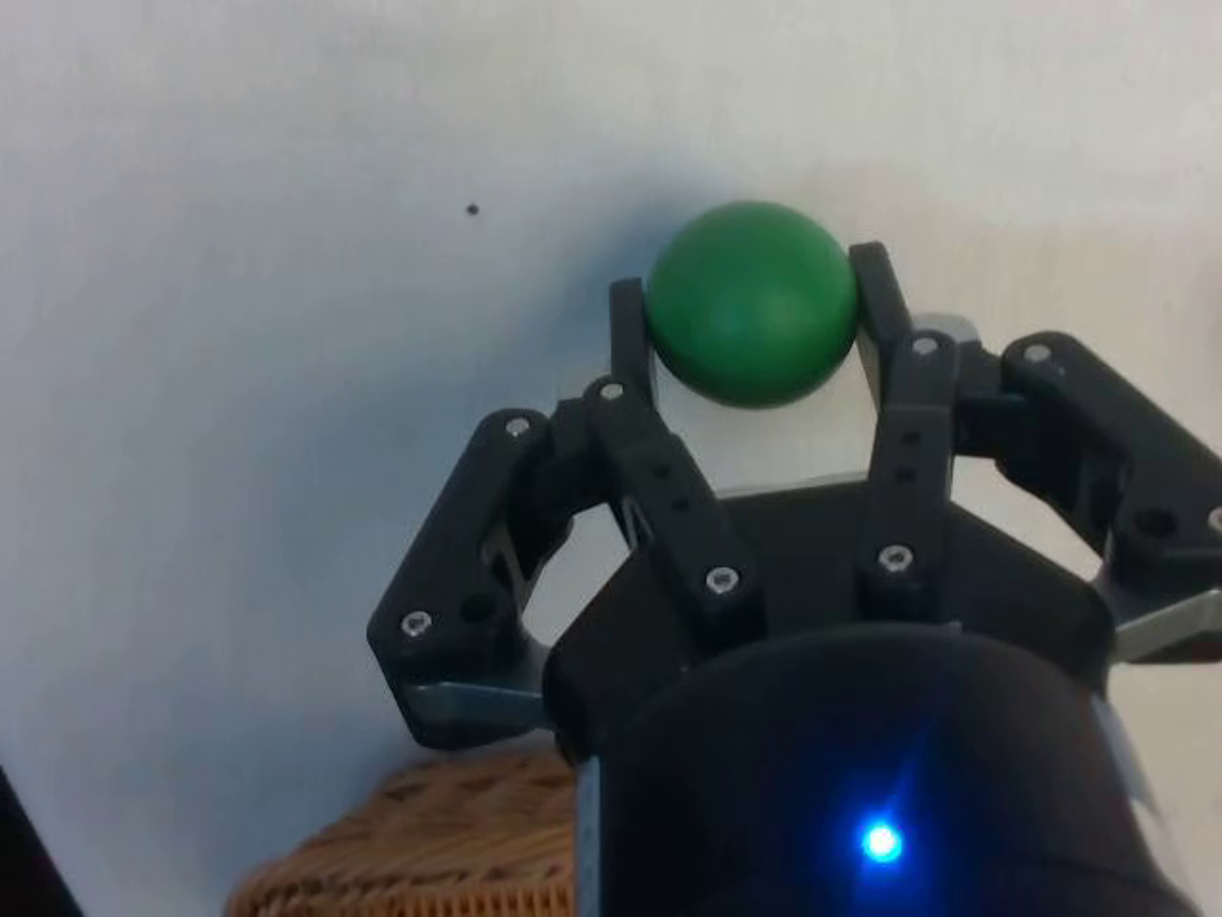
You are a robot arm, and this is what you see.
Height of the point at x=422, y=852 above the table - 60 mm
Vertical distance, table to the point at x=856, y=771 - 190 mm
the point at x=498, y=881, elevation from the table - 66 mm
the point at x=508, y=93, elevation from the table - 0 mm
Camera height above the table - 260 mm
